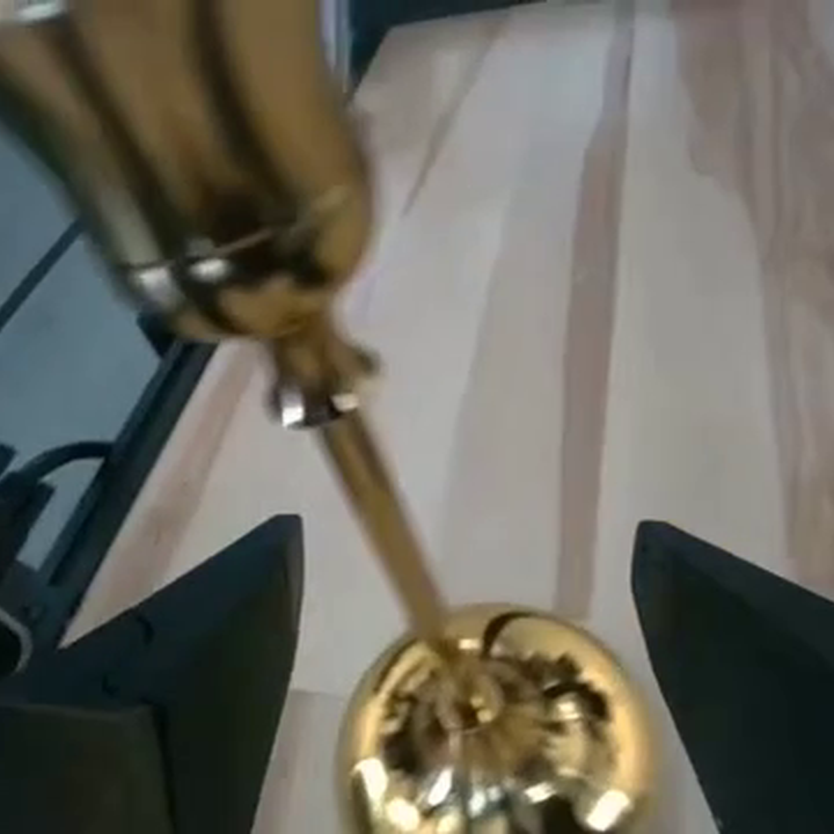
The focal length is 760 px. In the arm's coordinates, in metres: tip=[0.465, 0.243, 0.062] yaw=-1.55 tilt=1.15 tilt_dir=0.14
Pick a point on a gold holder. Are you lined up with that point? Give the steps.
Gold holder: at (170, 96)
Where the gripper would land if lowered vertically: (527, 713)
Offset right in the image: about -0.005 m
Offset up in the image: about -0.017 m, after correcting for the viewing angle (in raw pixels, the point is above the landing spot)
Image right, in the arm's axes = (cos(yaw), sin(yaw)) = (cos(-1.55), sin(-1.55)) = (0.021, -1.000)
Image up, in the arm's axes = (-sin(yaw), cos(yaw)) = (1.000, 0.021)
Move = offset right * image right + offset up * image up = -0.005 * (0.021, -1.000) + (-0.017) * (1.000, 0.021) = (-0.017, 0.005) m
Goal = tip + move = (0.465, 0.243) + (-0.017, 0.005) = (0.448, 0.248) m
Length of the move = sqrt((-0.017)^2 + 0.005^2) = 0.018 m
Lined up (within 0.02 m)? 0.018 < 0.02, so yes
